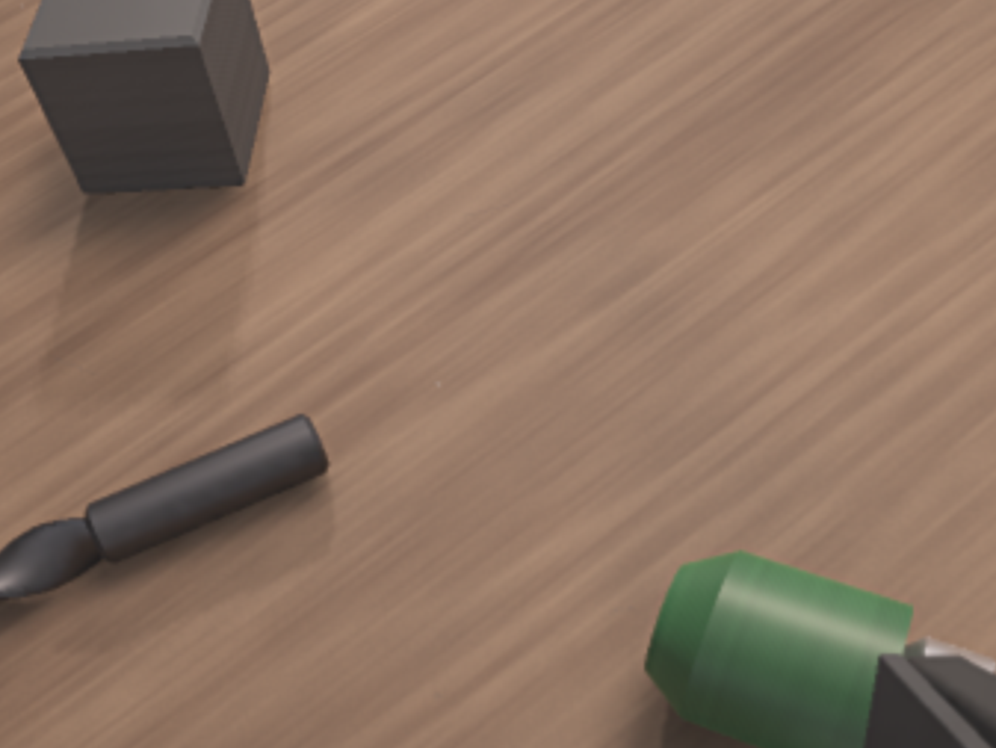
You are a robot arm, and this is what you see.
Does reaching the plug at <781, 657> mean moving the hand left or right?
Pretty sure it's right.

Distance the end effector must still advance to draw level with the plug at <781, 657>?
About 0.040 meters, forward only.

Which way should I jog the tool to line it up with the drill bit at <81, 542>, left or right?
Easy: left.

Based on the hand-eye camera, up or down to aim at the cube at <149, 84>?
Go up to aim at the cube at <149, 84>.

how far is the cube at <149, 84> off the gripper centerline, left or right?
It comes to 0.041 meters to the left.

